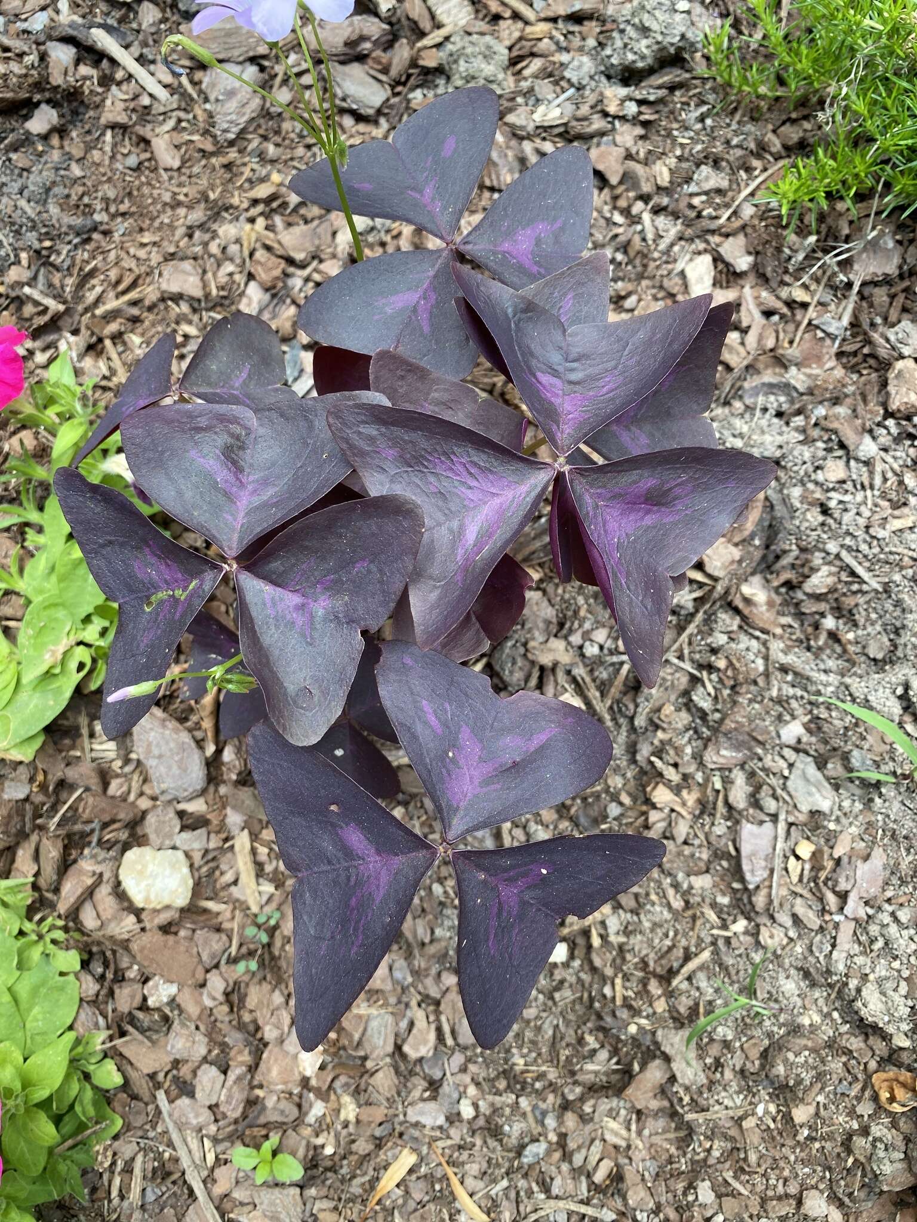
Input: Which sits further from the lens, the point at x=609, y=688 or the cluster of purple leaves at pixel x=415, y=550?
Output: point at x=609, y=688
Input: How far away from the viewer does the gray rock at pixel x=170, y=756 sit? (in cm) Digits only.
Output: 33.7
